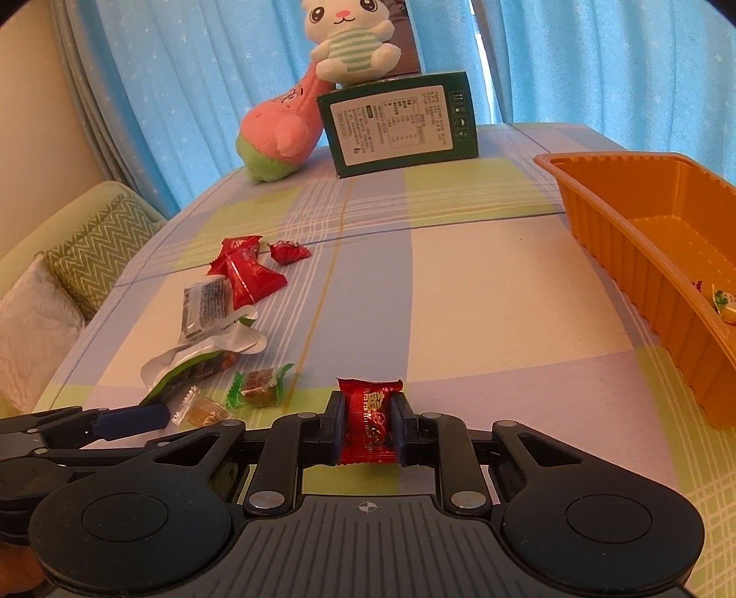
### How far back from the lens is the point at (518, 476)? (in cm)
6.4 cm

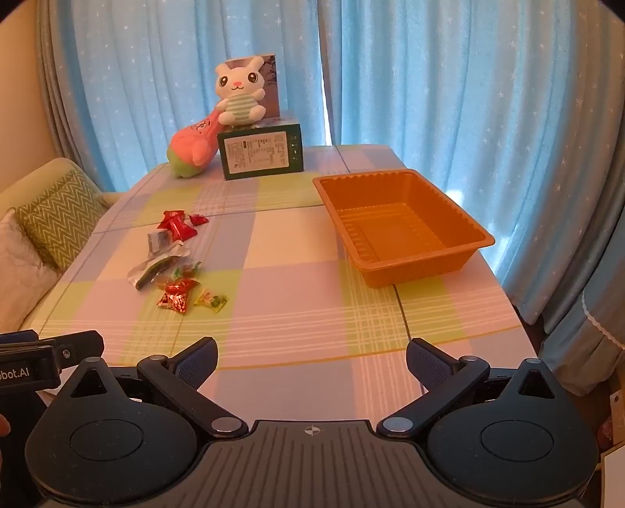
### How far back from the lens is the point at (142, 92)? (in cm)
91.4 cm

